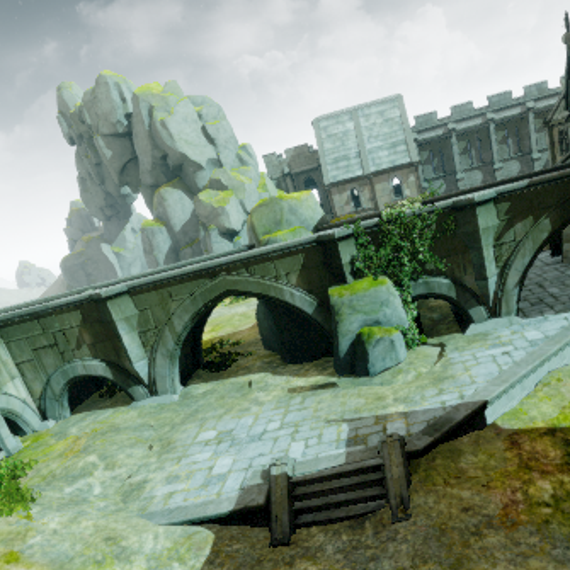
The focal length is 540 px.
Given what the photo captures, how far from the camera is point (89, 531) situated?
13383 mm

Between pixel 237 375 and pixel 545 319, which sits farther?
pixel 237 375

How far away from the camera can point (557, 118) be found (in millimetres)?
36822

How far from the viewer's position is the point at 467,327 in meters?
20.8

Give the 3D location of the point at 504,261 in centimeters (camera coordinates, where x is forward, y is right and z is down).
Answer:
(2016, 834, -87)

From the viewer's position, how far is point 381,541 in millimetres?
11071

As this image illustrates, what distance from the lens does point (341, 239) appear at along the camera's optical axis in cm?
2066

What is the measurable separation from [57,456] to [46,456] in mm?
556

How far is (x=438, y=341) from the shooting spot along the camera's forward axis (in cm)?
2074

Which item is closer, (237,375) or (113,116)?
(237,375)

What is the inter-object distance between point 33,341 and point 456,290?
17276mm

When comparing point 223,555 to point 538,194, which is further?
point 538,194

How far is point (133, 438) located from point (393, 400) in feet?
31.1

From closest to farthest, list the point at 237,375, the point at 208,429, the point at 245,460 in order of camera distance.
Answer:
the point at 245,460
the point at 208,429
the point at 237,375

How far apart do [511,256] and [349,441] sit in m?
10.2

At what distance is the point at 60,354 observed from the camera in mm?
23920

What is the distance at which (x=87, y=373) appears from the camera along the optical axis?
2373cm

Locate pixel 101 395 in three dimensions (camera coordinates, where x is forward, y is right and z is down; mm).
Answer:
(26307, -8408, 5331)

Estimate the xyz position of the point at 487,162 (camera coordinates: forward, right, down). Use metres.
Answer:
(54.12, 20.03, -11.70)

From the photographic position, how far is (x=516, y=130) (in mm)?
56549

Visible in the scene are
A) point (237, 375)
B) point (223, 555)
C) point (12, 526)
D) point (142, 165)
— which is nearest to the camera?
point (223, 555)

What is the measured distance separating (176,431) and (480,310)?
12.3 m

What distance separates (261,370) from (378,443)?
10621mm
